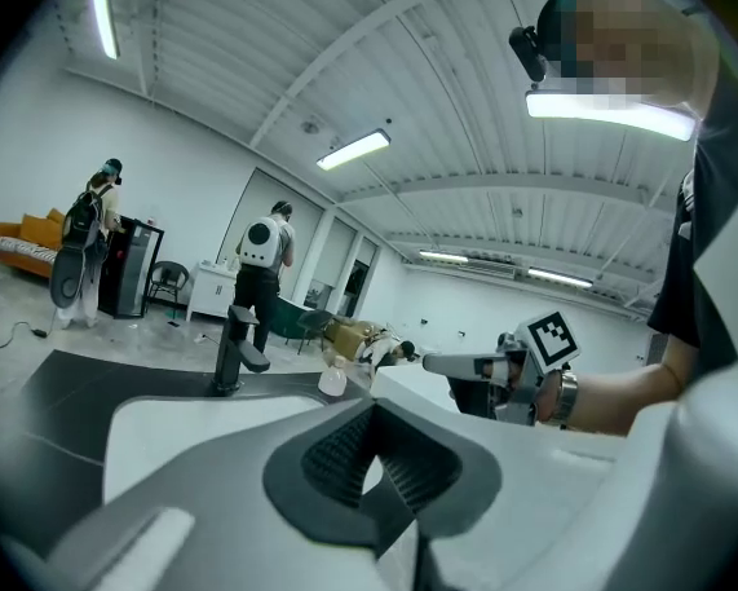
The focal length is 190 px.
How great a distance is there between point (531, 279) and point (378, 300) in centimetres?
372.0

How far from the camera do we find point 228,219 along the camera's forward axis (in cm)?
259.6

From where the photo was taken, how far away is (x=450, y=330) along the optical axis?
4.484 m

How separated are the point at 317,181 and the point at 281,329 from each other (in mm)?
2706

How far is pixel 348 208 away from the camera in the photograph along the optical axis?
154.07 inches

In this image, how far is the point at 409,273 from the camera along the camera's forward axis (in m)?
5.457

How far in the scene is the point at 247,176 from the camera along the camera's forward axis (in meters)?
2.614

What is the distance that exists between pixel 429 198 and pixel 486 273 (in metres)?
2.296

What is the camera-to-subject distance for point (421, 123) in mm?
1568

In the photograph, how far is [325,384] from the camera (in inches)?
19.71

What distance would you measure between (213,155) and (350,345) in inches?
148.35

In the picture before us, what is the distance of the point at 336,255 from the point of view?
4.389 meters

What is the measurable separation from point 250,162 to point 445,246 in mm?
3937

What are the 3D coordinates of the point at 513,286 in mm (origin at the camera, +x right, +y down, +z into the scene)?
(3199, -222, 3729)

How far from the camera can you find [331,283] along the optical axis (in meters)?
4.477

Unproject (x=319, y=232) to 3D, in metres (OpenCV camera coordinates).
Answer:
(-0.997, -1.293, 3.812)

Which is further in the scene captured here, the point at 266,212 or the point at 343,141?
the point at 266,212

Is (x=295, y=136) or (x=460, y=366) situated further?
(x=295, y=136)

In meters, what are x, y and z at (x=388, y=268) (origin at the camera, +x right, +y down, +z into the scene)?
(0.503, -0.710, 5.026)

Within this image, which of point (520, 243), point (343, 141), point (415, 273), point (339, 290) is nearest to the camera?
point (343, 141)

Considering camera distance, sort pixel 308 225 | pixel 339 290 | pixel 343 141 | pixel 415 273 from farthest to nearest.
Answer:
1. pixel 415 273
2. pixel 339 290
3. pixel 308 225
4. pixel 343 141

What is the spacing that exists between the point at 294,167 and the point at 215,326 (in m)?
2.808
